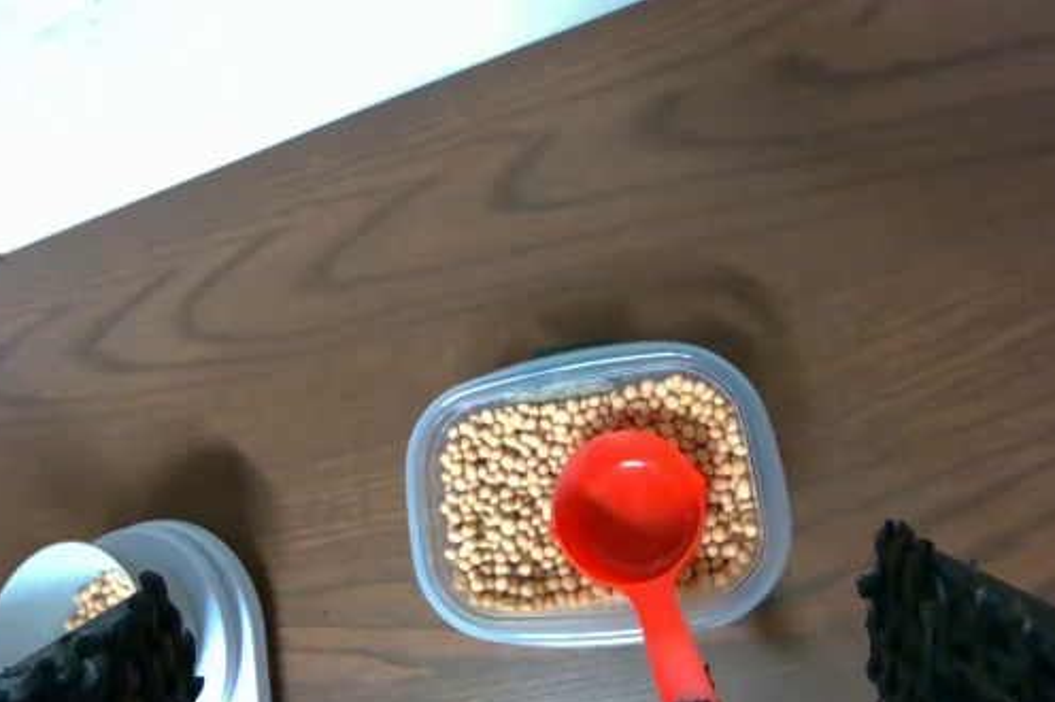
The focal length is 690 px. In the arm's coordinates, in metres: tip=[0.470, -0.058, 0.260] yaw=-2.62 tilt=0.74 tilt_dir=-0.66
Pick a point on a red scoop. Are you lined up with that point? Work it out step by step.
Red scoop: at (630, 486)
Going straight down, the gripper lands at: (663, 579)
Gap right in the picture ≈ -0.014 m
Gap up in the picture ≈ 0.038 m
Picture right, in the arm's axes = (cos(yaw), sin(yaw)) = (cos(-2.62), sin(-2.62)) = (-0.867, -0.498)
Picture up, in the arm's axes = (-sin(yaw), cos(yaw)) = (0.498, -0.867)
Move = gap right * picture right + gap up * picture up = -0.014 * (-0.867, -0.498) + 0.038 * (0.498, -0.867) = (0.031, -0.026) m
Goal = tip + move = (0.470, -0.058) + (0.031, -0.026) = (0.501, -0.084) m
Distance to move = sqrt(0.031^2 + (-0.026)^2) = 0.040 m
Lined up (within 0.02 m)? 0.040 >= 0.02, so no
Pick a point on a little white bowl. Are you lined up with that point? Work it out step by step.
Little white bowl: at (35, 605)
Going straight down, the gripper lands at: (663, 579)
Gap right in the picture ≈ -0.350 m
Gap up in the picture ≈ -0.024 m
Picture right, in the arm's axes = (cos(yaw), sin(yaw)) = (cos(-2.62), sin(-2.62)) = (-0.867, -0.498)
Picture up, in the arm's axes = (-sin(yaw), cos(yaw)) = (0.498, -0.867)
Move = gap right * picture right + gap up * picture up = -0.350 * (-0.867, -0.498) + (-0.024) * (0.498, -0.867) = (0.291, 0.195) m
Goal = tip + move = (0.470, -0.058) + (0.291, 0.195) = (0.761, 0.137) m
Distance to move = sqrt(0.291^2 + 0.195^2) = 0.350 m
Lined up (within 0.02 m)? 0.350 >= 0.02, so no
